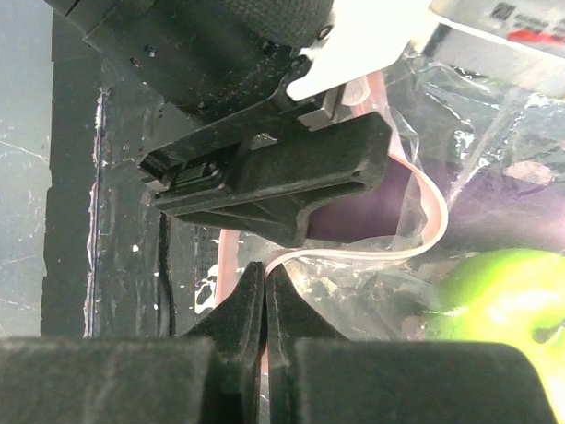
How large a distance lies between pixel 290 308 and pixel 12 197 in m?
0.382

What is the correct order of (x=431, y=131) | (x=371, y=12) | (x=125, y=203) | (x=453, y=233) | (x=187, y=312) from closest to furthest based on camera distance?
(x=371, y=12) → (x=453, y=233) → (x=431, y=131) → (x=187, y=312) → (x=125, y=203)

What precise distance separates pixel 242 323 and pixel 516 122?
0.253 m

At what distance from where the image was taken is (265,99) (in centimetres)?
10.7

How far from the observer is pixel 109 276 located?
0.339 meters

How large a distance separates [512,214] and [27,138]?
41.4 cm

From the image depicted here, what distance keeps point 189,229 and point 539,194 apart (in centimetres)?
24.9

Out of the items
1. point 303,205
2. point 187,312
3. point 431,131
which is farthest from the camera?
point 187,312

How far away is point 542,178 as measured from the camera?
25.1cm

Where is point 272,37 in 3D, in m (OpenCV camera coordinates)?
(-0.003, -0.044, 0.101)

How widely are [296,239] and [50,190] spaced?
281 millimetres

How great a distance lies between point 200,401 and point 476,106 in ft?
0.949

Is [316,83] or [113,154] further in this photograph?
[113,154]

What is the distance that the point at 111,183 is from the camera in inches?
13.69

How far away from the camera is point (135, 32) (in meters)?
0.109

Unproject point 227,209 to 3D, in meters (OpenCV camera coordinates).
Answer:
(-0.023, -0.001, 0.165)

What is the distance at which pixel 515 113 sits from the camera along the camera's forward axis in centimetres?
26.5

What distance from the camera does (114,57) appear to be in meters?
0.120

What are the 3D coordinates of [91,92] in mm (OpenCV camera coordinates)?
(-175, -110, 361)

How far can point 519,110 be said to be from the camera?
0.265m

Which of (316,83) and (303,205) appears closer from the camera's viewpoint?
(316,83)

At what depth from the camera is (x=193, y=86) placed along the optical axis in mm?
120

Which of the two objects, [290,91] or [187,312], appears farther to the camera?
[187,312]
